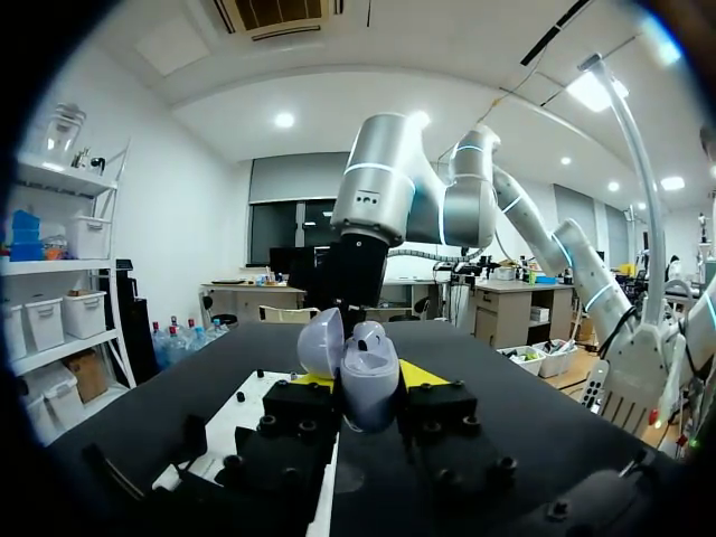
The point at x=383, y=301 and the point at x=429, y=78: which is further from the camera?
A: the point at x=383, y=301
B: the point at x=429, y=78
A
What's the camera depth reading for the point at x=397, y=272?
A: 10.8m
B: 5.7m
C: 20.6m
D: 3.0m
D
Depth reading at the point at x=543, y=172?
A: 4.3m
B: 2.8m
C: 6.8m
B
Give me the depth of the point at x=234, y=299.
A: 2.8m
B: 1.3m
A
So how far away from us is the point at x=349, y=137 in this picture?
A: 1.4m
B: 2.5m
B
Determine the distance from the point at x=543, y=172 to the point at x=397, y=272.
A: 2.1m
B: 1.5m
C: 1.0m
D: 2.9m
D
